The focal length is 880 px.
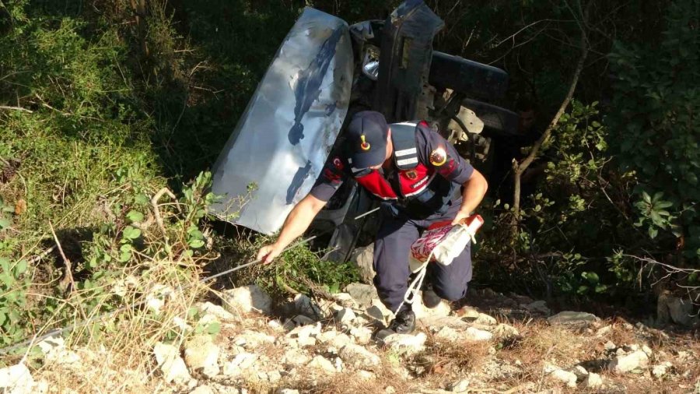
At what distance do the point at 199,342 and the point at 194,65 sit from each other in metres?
4.33

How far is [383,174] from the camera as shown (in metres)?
4.86

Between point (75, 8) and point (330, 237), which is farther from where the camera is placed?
point (75, 8)

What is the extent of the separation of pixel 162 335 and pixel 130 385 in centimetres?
42

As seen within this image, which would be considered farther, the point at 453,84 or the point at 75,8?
the point at 75,8

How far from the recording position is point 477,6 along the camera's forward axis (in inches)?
316

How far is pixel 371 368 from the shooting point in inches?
178

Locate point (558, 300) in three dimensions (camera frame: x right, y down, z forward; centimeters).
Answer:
(145, 72, 609)

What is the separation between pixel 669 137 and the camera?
17.1 feet

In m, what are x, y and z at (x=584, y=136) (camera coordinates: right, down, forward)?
(1.70, -0.44, 6.37)

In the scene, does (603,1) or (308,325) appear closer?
(308,325)

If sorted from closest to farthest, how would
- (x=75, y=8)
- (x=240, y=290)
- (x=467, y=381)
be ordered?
1. (x=467, y=381)
2. (x=240, y=290)
3. (x=75, y=8)

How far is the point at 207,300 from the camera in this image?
5.40m

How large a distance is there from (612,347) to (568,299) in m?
1.08

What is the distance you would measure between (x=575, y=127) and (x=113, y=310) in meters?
3.70

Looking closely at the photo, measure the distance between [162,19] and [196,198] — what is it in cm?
374

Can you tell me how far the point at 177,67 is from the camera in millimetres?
8094

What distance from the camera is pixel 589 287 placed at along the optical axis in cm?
605

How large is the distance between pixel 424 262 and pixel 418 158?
1.87ft

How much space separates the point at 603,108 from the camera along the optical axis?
7148 millimetres

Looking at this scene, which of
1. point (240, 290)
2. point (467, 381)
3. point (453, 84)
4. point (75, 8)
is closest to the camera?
point (467, 381)

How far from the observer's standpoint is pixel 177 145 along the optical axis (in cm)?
726

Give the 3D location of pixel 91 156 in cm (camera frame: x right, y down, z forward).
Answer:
(-202, -31, 686)
